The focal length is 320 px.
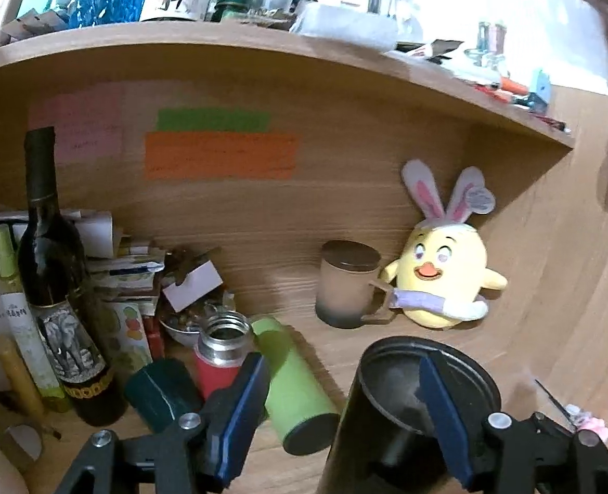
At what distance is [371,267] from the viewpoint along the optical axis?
17.55 inches

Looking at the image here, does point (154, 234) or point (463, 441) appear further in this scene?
point (154, 234)

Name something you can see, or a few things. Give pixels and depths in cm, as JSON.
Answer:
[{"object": "red flask", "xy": [218, 358], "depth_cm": 24.9}, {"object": "mug", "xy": [351, 285], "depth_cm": 44.8}, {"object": "yellow plush chick", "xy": [444, 280], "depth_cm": 44.7}, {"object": "tumbler", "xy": [387, 456], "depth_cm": 9.6}, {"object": "cluttered shelf", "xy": [294, 56], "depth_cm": 19.4}, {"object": "dark green cup", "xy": [164, 399], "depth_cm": 24.9}]

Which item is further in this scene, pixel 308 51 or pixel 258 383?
pixel 308 51

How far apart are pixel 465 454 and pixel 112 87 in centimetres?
45.5

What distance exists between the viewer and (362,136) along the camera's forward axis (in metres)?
0.46

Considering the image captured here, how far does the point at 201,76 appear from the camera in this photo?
0.32 metres

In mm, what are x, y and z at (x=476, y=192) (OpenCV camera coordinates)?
(292, -101, 486)

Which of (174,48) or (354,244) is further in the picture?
(354,244)

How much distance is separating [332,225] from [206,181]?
0.685 feet

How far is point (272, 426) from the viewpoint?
307 mm

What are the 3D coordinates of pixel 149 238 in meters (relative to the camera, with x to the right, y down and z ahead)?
(-0.215, -0.016, 0.407)

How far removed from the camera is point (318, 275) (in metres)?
0.53

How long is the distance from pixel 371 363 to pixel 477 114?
1.163 ft

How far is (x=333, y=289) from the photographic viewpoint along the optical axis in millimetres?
461

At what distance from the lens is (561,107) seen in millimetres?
328

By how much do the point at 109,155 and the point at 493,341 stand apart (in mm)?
662

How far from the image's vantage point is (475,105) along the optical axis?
0.25 m
